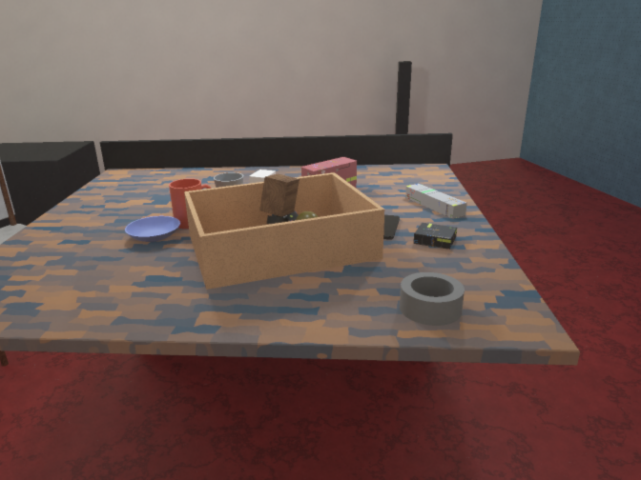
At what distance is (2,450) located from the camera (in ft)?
5.69

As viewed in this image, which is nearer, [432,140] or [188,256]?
[188,256]

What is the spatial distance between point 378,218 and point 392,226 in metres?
0.21

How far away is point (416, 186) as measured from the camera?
1522 mm

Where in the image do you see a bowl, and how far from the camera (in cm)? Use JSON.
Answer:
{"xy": [153, 228], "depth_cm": 134.0}

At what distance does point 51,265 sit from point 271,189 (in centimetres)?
54.9

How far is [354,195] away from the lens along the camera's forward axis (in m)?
1.25

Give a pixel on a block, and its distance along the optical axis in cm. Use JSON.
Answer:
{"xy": [279, 194], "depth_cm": 119.1}

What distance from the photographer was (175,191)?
131.1 centimetres

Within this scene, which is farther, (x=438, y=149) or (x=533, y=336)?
(x=438, y=149)

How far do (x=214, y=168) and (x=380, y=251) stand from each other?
0.94m

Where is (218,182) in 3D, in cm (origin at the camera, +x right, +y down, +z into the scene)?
(-28.0, -16.0, 140.0)

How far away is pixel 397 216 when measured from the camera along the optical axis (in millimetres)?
1384

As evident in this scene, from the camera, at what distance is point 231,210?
1311mm

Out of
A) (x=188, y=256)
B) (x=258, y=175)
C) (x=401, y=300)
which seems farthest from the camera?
(x=258, y=175)

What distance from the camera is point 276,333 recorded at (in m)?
0.90

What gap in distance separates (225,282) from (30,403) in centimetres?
142.3

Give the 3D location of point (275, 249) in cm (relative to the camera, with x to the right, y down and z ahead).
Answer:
(-9.5, 1.9, 106.9)

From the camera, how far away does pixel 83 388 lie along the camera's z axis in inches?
80.25

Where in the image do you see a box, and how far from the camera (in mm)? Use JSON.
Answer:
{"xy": [435, 235], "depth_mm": 1220}
